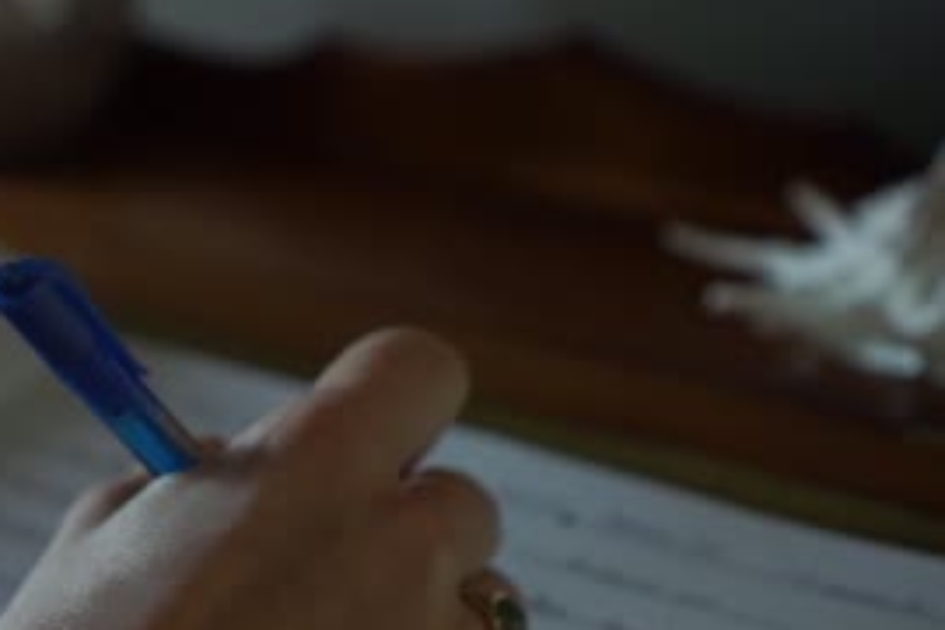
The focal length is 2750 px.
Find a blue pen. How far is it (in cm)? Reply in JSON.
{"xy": [89, 358], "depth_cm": 50.1}
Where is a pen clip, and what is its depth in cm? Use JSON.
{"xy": [99, 327], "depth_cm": 50.4}
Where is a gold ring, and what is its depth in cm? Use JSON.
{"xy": [498, 617], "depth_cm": 52.3}
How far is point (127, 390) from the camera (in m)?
0.502
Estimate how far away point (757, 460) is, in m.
0.616
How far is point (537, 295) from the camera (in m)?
0.692
